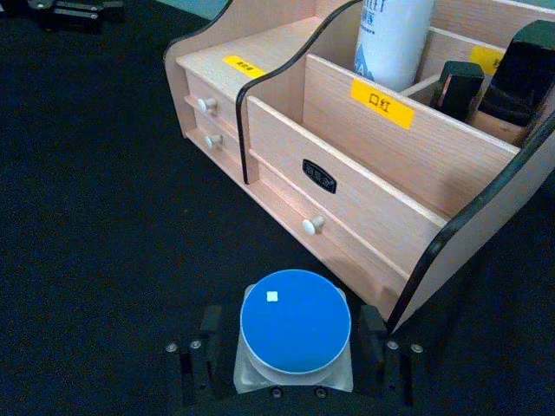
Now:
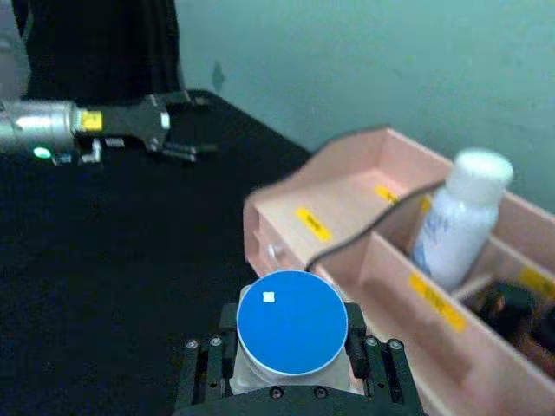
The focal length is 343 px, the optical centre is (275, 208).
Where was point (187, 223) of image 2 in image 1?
[115, 113]
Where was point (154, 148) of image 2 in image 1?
[41, 6]
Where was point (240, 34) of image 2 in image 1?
out of view
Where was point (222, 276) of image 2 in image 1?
[159, 155]
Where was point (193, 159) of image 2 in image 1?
[96, 17]
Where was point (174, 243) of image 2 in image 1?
[102, 133]
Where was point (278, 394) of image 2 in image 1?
on the gripper
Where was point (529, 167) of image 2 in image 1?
out of view
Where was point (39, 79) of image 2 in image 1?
out of view
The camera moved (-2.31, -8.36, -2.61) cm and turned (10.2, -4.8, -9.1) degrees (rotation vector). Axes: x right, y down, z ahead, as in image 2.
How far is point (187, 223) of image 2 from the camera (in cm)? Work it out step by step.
Match in image 1: (115, 113)
Lens distortion: small
With the camera's turn undone = (115, 113) rotated by (-10.2, 4.8, 9.1) degrees = (165, 158)
Parallax in y = 158 − 223 = -65 px
Pixels from centre = 158 − 208 = -50 px
Depth = (focal length × move down − pixels from centre × move ahead) / parallax = (343 × (-8.36) − (-50) × (-2.61)) / (-65) = (-2867.48 − 130.5) / (-65) = -2997.98 / (-65) = 46.1 cm
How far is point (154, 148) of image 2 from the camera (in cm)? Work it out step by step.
Match in image 1: (41, 6)
Lens distortion: small
With the camera's turn undone = (41, 6) rotated by (-10.2, 4.8, 9.1) degrees = (124, 61)
Parallax in y = 61 − 148 = -87 px
Pixels from centre = 61 − 208 = -147 px
Depth = (focal length × move down − pixels from centre × move ahead) / parallax = (343 × (-8.36) − (-147) × (-2.61)) / (-87) = (-2867.48 − 383.67) / (-87) = -3251.15 / (-87) = 37.4 cm
